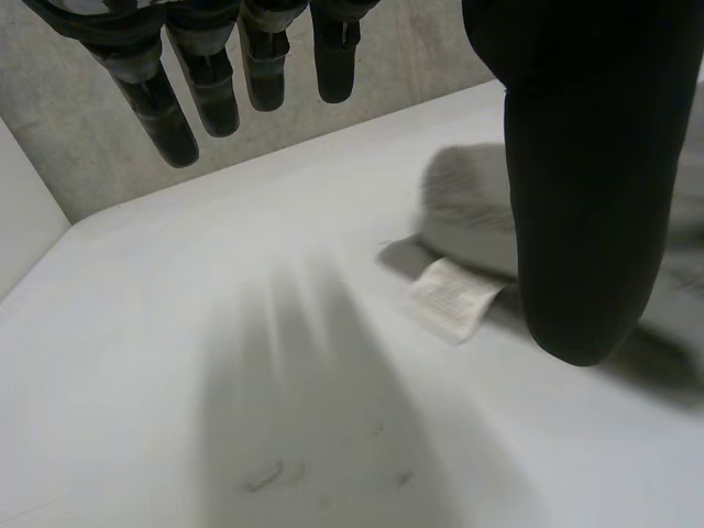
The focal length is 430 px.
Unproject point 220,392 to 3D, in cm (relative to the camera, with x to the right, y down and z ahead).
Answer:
(-6.6, 6.2, 21.4)

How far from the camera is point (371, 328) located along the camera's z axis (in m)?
0.224

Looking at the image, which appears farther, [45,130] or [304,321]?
[45,130]

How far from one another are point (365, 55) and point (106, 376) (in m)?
0.571

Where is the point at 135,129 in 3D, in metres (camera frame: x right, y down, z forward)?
(-0.311, -0.198, 0.614)

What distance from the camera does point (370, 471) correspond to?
0.153 m

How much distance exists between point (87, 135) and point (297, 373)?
577 millimetres

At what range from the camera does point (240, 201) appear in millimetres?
496

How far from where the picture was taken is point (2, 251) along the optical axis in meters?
0.468

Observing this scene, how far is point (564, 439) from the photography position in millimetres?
147

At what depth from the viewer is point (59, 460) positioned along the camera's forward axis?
207 millimetres

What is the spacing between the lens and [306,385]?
0.200m

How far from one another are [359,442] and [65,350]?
0.252m

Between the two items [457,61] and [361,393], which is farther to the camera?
[457,61]

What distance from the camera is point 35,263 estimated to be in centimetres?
51.2

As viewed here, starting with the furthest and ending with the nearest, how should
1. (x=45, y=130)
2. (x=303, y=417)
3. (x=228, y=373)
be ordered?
(x=45, y=130), (x=228, y=373), (x=303, y=417)

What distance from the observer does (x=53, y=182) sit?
2.015ft

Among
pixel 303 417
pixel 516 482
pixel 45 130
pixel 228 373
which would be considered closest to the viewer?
pixel 516 482

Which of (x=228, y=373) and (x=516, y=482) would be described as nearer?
(x=516, y=482)

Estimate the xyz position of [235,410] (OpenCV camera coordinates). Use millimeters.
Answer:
(-54, 66, 199)

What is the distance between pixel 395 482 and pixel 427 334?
78 mm

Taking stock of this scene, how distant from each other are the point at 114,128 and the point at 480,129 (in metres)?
0.498

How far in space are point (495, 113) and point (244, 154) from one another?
0.368 m
